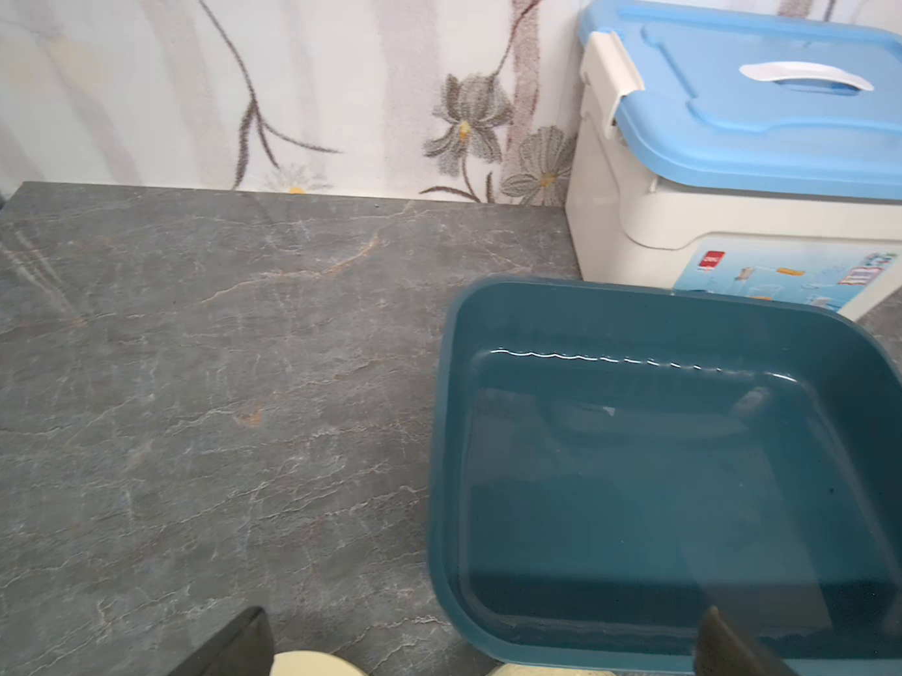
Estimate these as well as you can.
Prompt: gripper pushed 60 centimetres where it points... still short of the storage box @ (x=790, y=161)? Return JSON.
Response: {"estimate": false}

Prompt: Please say if the light-blue handled lid is on the left or right of the tool. Return JSON.
Response: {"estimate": "right"}

Prompt: How far does the TCP still need to travel forward to reach the level of the light-blue handled lid? [cm] Return JSON.
Response: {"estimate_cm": 28.0}

Prompt: If the end effector should aim straight at the storage box @ (x=790, y=161), what in-plane move is needed? [cm] Return JSON. Count right and up as positive.
Response: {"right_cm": 19.4, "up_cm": 8.3}

